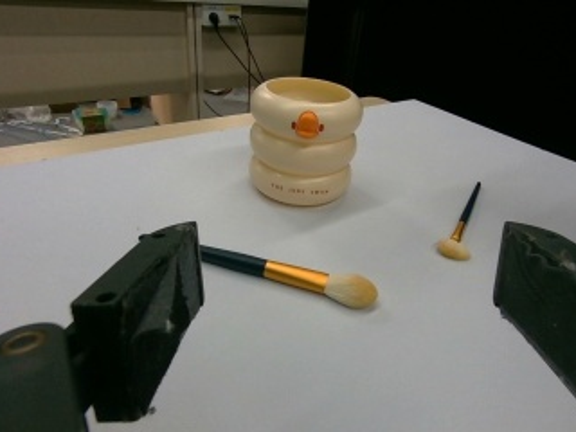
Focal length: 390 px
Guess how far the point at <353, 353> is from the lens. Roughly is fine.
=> roughly 24 centimeters
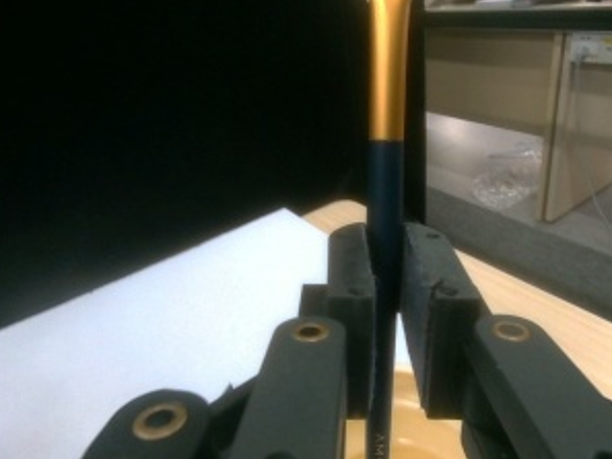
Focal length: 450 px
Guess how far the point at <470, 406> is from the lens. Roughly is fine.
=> roughly 7 centimeters
